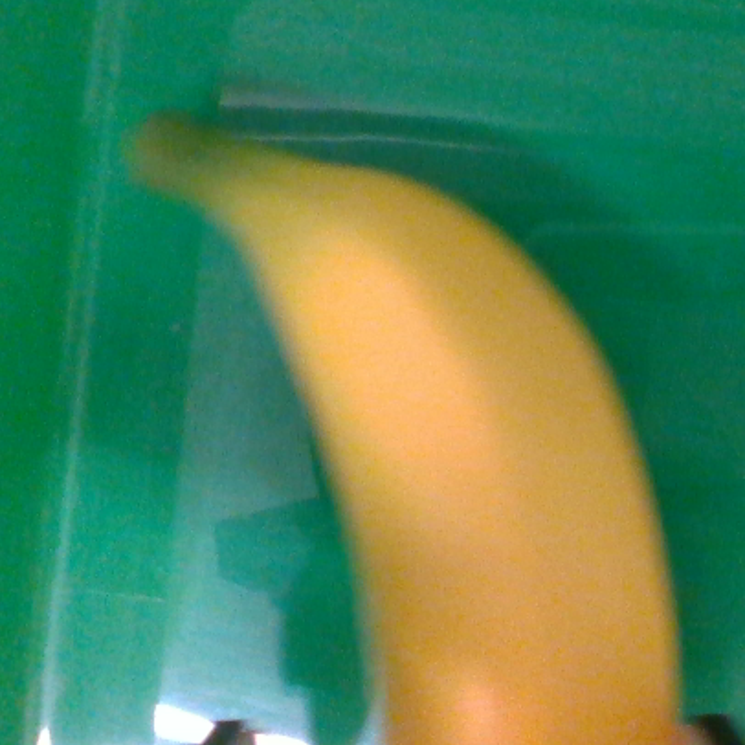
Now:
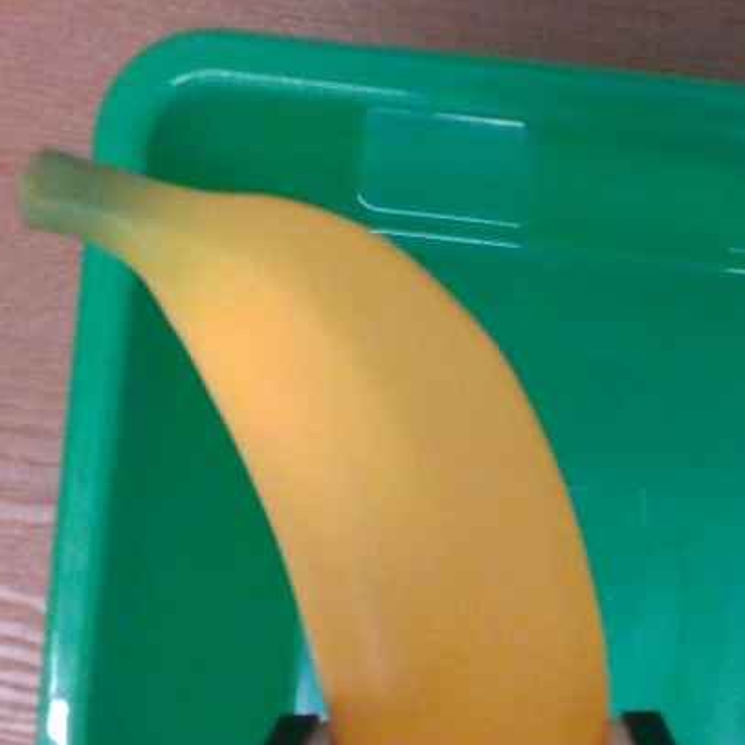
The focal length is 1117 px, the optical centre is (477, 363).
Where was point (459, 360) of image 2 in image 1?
moved
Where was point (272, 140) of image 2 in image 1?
out of view
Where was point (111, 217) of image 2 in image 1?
moved
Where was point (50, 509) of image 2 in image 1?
out of view
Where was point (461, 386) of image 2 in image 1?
moved
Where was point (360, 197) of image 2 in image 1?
out of view
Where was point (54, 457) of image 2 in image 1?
out of view
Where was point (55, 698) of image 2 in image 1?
out of view
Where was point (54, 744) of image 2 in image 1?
out of view
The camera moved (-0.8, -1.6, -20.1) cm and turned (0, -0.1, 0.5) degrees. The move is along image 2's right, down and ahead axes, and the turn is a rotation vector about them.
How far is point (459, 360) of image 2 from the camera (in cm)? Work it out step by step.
In image 1: it moved, so can't triangulate
Depth by eye ≈ 12.9 cm
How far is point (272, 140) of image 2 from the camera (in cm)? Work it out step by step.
In image 1: out of view, so can't triangulate
Depth by eye ≈ 26.4 cm
